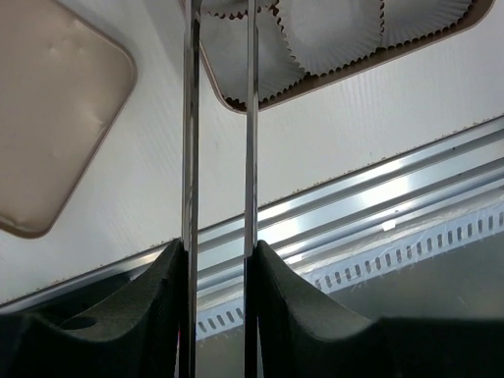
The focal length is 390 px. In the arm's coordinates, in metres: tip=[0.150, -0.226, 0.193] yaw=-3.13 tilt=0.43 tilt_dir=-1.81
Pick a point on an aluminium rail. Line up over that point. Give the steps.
Aluminium rail: pixel (383, 190)
Where the gripper would land: (194, 125)
Error right in the image ≈ 0.174 m
Error up in the image ≈ -0.067 m
Image right, in the arm's axes = (cos(yaw), sin(yaw)) = (cos(-3.13), sin(-3.13)) = (-1.000, -0.012)
Image up, in the arm's axes = (-sin(yaw), cos(yaw)) = (0.012, -1.000)
Move = error right · image right + error up · image up = 0.174 · (-1.000, -0.012) + (-0.067) · (0.012, -1.000) = (-0.175, 0.065) m
Target = tip + move = (0.150, -0.226) + (-0.175, 0.065) = (-0.025, -0.161) m
Length of the move = √((-0.175)² + 0.065²) = 0.187 m
Lined up before the move (within 0.02 m)? 0.187 ≥ 0.02, so no
